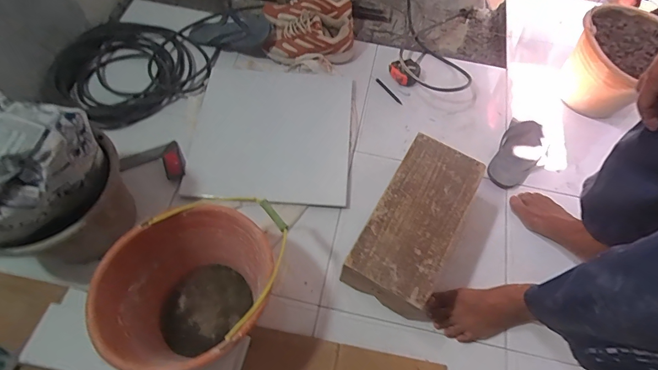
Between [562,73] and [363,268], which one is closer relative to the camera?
[363,268]

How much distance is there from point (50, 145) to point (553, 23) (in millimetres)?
2018

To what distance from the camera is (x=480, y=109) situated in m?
1.053

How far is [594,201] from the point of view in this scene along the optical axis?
71.2cm

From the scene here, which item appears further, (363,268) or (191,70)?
(191,70)

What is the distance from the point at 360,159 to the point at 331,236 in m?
0.228

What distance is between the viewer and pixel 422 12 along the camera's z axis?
1304mm

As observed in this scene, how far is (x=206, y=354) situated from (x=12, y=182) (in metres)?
0.388

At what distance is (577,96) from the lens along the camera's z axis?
1.063 m

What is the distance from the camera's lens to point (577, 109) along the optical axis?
1.084 meters

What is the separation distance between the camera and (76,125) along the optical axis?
0.620 meters

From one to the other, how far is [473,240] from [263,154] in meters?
0.593

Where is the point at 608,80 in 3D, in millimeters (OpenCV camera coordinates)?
(702, -262, 920)

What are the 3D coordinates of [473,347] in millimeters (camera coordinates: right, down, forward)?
(305, 343, 780)

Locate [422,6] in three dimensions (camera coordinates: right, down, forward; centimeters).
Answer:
(33.3, -63.7, 131.1)

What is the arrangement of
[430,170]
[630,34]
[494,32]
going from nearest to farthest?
[430,170]
[630,34]
[494,32]

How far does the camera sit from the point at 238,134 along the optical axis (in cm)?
100.5

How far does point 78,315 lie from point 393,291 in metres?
0.640

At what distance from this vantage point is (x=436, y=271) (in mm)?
703

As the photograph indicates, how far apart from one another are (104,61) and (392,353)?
44.61 inches

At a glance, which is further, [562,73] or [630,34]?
[562,73]

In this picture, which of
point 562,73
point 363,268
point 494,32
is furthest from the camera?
point 494,32

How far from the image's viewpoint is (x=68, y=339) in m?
0.748
